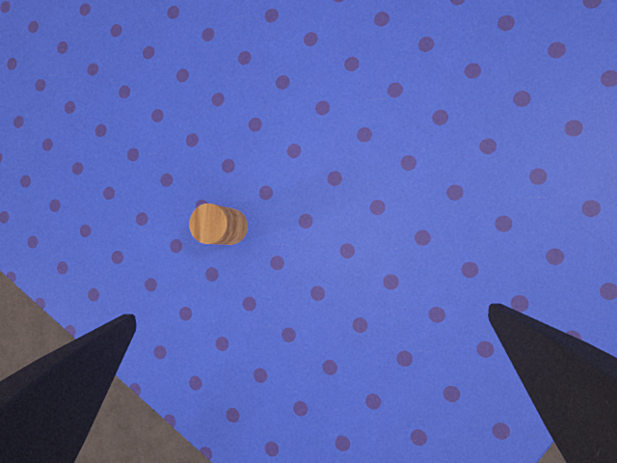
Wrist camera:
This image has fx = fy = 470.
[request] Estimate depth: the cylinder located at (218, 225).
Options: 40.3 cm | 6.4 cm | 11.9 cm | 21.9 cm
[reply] 40.3 cm
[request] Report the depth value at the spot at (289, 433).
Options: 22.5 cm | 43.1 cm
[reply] 43.1 cm
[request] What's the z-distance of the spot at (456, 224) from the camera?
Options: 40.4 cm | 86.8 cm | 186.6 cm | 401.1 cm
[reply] 40.4 cm
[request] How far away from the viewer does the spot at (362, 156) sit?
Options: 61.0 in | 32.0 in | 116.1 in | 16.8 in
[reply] 16.8 in
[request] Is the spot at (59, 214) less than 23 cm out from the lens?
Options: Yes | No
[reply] No
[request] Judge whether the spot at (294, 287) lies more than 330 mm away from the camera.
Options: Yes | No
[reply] Yes
